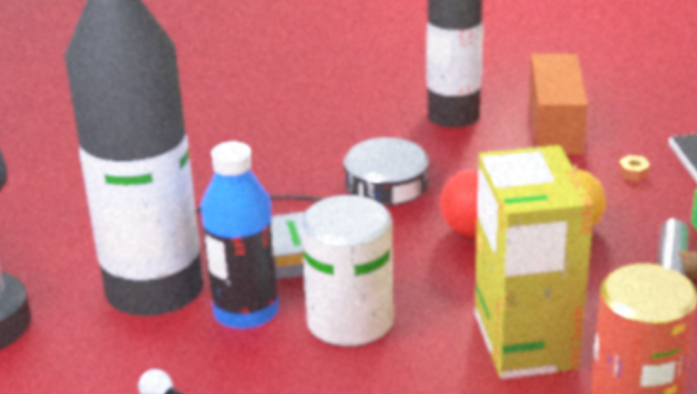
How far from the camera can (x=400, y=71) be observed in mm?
1571

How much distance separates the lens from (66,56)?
107.2cm

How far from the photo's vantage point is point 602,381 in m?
1.016

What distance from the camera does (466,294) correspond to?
1.180m

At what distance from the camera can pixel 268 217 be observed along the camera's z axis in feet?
3.644

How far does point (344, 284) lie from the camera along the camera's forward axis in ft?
3.551

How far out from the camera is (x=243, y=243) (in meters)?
1.103

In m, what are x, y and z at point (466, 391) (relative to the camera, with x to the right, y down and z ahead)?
(0.096, 0.158, 1.064)

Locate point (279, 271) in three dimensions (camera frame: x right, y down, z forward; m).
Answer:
(-0.063, 0.068, 1.206)

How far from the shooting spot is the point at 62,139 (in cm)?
145.0

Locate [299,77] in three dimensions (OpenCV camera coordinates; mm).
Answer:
(-56, -140, 1564)

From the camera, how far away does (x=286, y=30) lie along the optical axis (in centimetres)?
167.7
